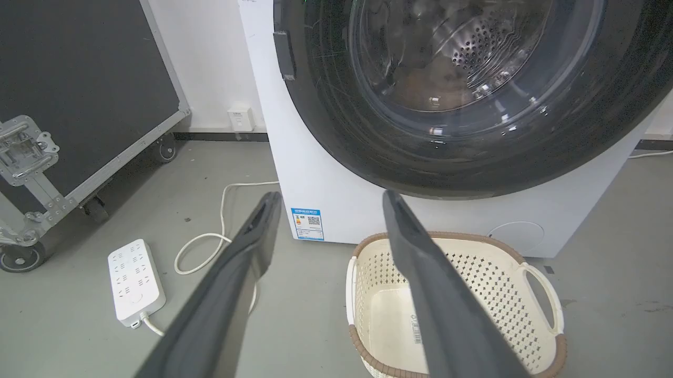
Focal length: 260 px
### Imagine someone sliding the blue sticker over to the power strip. Right or left, in the image?
left

### Is the power strip narrower than a width of 20 centimetres?
yes

### Is the blue sticker too wide to go between the gripper's fingers at their full opening of 2.8 centimetres?
yes

### Measured against the blue sticker, does the cream laundry basket at pixel x=489, y=264 sit left or right in the frame?
right

### In terms of the image's left and right, which way does the power strip go to reach the white washing machine at pixel x=470, y=104?
right

### In comparison to the white washing machine at pixel x=470, y=104, how is the blue sticker placed relative to the camera: closer or farther?
farther

